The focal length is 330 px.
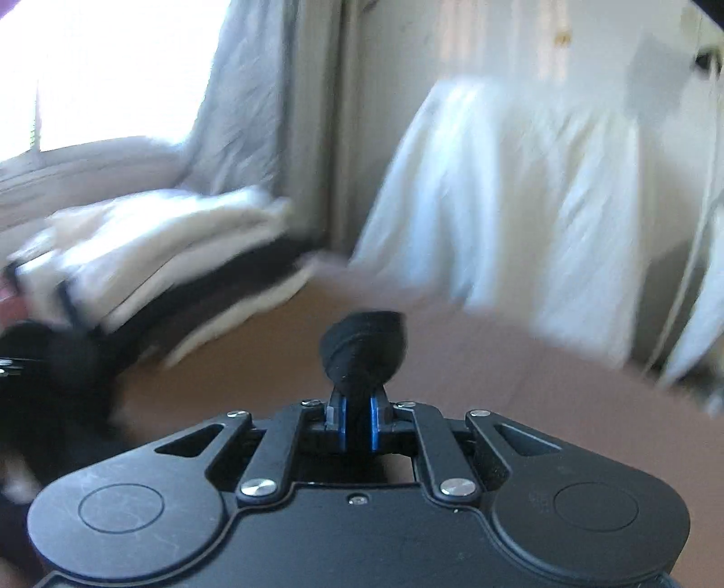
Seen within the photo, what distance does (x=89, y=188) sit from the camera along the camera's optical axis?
64.4 centimetres

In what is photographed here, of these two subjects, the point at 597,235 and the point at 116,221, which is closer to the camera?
the point at 116,221

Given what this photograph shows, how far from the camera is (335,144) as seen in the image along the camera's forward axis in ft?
3.594

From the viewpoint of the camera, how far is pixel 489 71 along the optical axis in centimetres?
80.6

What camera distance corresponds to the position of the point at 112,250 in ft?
1.142

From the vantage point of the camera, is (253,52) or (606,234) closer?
(606,234)

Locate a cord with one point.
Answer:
[692, 253]

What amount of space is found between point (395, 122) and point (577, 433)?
1087 mm

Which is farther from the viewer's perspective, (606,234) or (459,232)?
(459,232)

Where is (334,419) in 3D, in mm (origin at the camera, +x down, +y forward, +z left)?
(32, 101, 8)

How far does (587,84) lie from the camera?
63.8 centimetres

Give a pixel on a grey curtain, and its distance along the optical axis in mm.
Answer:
(245, 104), 860 mm

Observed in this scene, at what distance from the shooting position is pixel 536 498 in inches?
1.98

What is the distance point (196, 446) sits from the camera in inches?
2.97

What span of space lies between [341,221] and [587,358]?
37.53 inches

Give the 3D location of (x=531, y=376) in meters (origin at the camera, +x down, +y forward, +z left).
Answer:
(0.097, 0.478, -0.268)

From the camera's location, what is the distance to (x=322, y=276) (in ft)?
2.422

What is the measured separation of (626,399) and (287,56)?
123.5 centimetres

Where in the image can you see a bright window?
[113, 67]

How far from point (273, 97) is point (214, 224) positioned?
0.704m

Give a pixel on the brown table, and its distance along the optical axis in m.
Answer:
(453,375), 0.473 m
